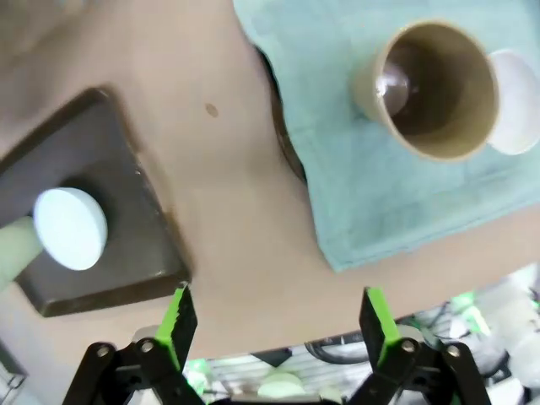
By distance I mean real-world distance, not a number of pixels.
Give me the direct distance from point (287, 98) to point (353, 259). 197 mm
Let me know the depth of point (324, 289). 391 mm
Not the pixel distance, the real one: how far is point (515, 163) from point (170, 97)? 400 mm
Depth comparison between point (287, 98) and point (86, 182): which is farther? Point (86, 182)
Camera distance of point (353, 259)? 349 mm
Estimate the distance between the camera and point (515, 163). 271 mm
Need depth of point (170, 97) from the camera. 296 mm
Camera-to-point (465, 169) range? 291 mm
